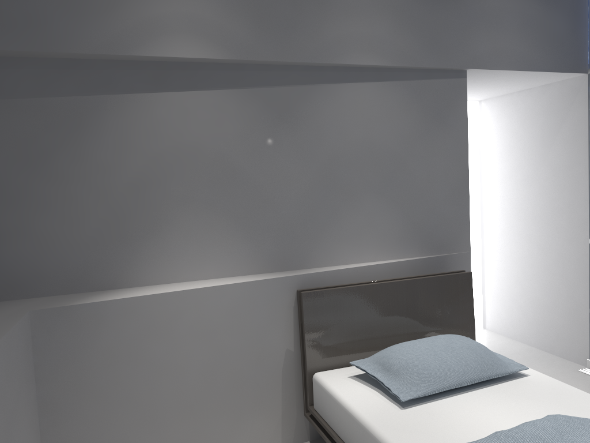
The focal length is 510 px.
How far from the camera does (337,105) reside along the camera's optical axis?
9.24ft

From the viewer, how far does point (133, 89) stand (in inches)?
97.2

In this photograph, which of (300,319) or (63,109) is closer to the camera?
(63,109)

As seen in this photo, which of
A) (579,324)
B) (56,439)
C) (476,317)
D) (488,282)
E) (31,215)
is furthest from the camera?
(476,317)

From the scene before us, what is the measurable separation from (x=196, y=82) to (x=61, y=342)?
1368 mm

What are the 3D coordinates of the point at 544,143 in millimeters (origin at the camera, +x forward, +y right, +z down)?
(3765, 1841, -571)

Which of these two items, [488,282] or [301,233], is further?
[488,282]

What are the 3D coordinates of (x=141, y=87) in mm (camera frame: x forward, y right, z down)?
(2479, -745, -647)

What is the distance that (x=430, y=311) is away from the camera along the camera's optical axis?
282 centimetres

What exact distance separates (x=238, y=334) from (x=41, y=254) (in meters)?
1.00

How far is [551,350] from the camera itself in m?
3.85

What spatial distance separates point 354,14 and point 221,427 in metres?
2.25

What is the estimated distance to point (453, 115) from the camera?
3.06 meters

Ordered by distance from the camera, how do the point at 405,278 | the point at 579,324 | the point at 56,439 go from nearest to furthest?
the point at 56,439, the point at 405,278, the point at 579,324

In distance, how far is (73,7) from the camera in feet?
7.45

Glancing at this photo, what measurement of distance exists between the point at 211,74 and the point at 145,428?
1.73m

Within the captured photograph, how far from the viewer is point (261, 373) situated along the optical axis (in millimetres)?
2590

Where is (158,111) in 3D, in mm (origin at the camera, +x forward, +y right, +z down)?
(2510, -669, -542)

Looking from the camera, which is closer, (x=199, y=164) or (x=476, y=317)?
(x=199, y=164)

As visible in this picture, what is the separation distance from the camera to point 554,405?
2072 millimetres

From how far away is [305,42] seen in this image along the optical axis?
8.75 feet

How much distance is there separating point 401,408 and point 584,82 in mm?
2606

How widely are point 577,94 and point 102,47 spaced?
119 inches
